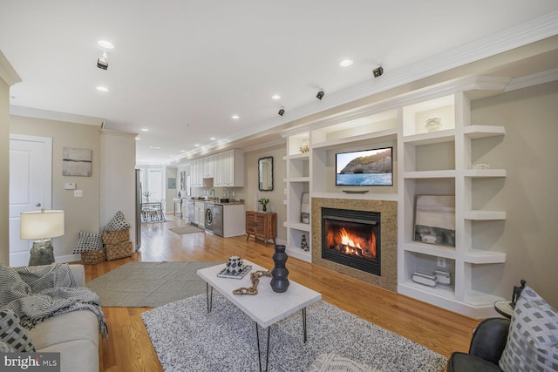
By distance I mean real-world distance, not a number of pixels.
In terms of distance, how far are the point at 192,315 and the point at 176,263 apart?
75.9 inches

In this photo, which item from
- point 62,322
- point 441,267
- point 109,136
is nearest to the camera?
point 62,322

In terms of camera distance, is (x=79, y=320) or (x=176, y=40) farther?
(x=176, y=40)

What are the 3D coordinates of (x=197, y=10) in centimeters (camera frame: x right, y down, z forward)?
(-60, -130, 169)

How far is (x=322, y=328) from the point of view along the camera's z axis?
2125mm

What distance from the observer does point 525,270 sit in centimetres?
225

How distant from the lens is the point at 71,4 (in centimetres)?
162

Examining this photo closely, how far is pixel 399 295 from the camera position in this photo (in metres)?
2.80

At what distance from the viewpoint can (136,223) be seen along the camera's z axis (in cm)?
494

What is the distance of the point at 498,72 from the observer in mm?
2119

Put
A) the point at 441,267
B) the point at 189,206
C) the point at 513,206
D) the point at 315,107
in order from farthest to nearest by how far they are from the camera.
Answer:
1. the point at 189,206
2. the point at 315,107
3. the point at 441,267
4. the point at 513,206

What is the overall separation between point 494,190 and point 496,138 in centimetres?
55

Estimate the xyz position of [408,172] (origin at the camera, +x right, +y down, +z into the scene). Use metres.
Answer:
(1.55, -0.16, 2.76)

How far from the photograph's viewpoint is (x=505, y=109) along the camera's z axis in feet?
7.72

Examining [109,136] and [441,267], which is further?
[109,136]

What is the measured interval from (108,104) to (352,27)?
12.2ft

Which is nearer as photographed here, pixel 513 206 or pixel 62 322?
pixel 62 322

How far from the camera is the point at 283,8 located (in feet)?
5.53

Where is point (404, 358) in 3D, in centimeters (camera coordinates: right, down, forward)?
(96, 132, 176)

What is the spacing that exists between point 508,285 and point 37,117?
686 centimetres

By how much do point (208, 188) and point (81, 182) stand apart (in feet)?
14.5

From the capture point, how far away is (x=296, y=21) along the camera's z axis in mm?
1825

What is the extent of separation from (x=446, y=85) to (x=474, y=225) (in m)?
1.53
